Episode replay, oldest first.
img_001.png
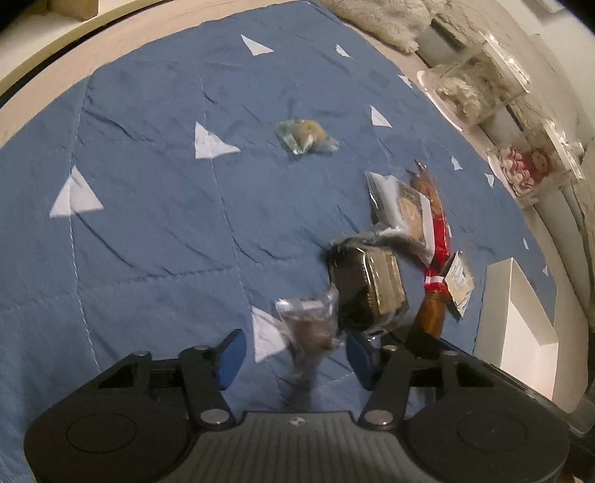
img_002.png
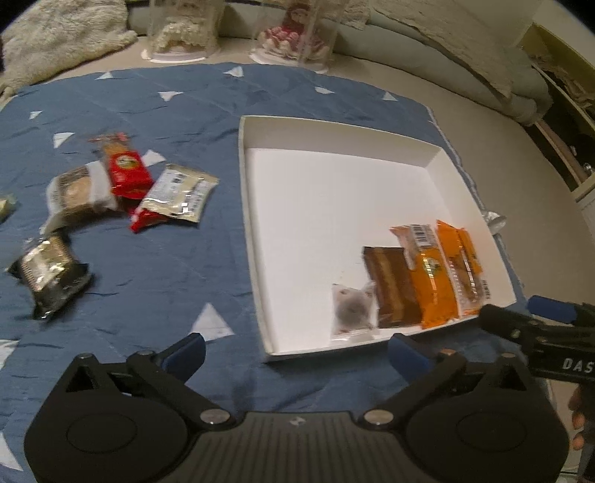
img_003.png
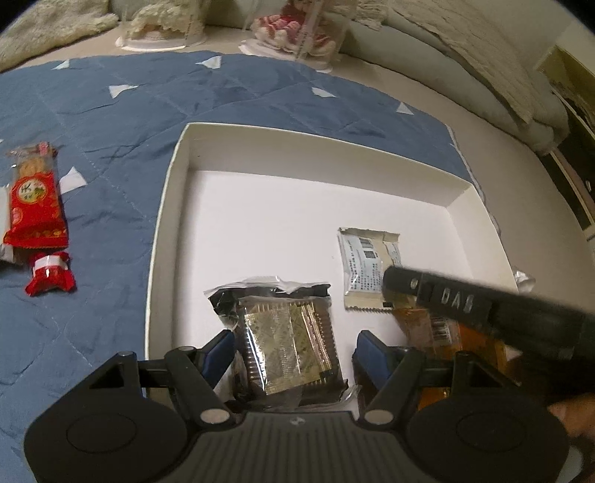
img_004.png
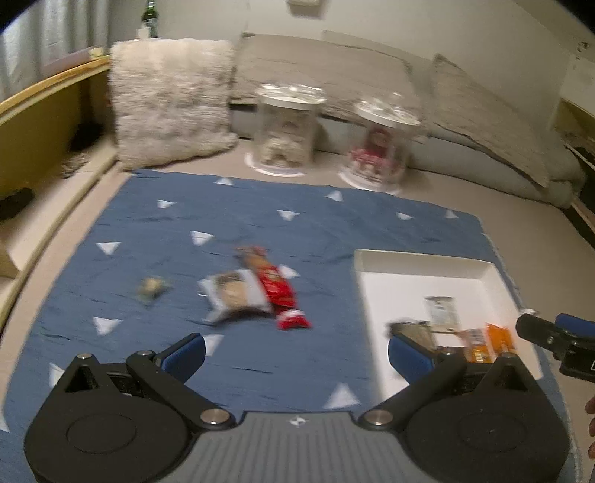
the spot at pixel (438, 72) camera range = 834 mm
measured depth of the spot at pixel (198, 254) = 448 mm
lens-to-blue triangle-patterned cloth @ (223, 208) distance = 540 mm
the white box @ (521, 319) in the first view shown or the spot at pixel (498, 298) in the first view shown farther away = the white box @ (521, 319) in the first view shown
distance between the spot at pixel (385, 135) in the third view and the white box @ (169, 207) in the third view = 306 mm
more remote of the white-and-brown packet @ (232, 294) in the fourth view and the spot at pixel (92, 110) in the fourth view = the spot at pixel (92, 110) in the fourth view
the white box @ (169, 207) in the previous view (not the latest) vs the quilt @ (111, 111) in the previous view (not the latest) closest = the white box
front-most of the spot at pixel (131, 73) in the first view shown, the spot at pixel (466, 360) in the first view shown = the spot at pixel (466, 360) in the first view shown
